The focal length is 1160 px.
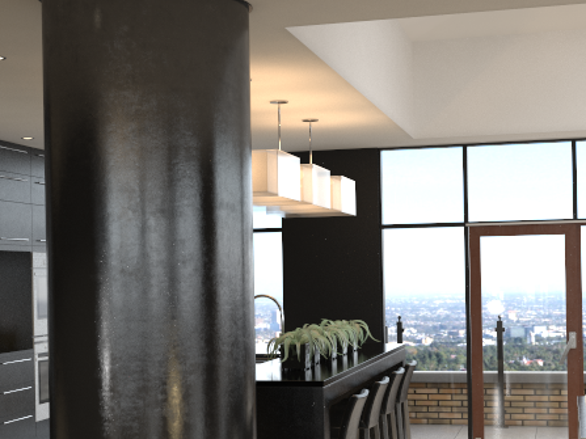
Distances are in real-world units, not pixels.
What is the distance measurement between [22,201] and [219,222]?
5.26 m

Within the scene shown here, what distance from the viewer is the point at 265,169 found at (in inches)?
249

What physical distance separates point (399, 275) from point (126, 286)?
20.6 feet

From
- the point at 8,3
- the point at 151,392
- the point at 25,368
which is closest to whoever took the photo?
the point at 151,392

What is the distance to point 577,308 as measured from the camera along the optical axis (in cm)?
999

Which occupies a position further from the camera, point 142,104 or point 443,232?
point 443,232

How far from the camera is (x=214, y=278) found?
455 cm

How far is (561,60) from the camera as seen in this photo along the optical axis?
9603 millimetres

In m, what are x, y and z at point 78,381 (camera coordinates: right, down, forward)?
(-0.82, 0.62, 4.37)

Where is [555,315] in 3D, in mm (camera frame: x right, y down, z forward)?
(2246, 827, 10039)

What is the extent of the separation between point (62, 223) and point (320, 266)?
620 cm

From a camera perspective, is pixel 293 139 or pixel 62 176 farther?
pixel 293 139

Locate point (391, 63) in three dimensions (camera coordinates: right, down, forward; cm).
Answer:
(72, -114, 864)

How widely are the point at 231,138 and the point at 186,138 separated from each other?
23cm

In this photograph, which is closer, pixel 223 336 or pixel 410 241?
pixel 223 336

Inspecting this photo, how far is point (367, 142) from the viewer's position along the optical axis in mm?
10005

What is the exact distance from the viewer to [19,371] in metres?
9.28

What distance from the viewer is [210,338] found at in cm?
452

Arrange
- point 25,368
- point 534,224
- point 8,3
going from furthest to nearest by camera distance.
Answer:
point 534,224
point 25,368
point 8,3

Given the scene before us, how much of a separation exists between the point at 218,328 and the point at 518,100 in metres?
5.72

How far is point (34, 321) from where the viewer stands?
9.60 metres

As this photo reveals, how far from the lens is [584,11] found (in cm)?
930

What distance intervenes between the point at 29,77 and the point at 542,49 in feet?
15.7
